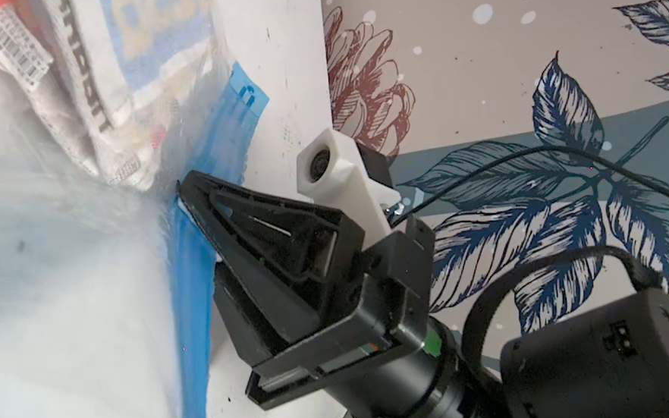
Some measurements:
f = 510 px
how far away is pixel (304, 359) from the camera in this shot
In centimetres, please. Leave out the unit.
21.8

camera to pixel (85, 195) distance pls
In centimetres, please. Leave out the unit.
17.6

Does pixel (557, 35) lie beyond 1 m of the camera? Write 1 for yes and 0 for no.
0

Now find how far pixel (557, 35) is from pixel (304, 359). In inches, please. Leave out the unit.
24.6

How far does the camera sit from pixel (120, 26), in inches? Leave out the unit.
6.7

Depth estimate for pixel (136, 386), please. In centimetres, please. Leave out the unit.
20.1

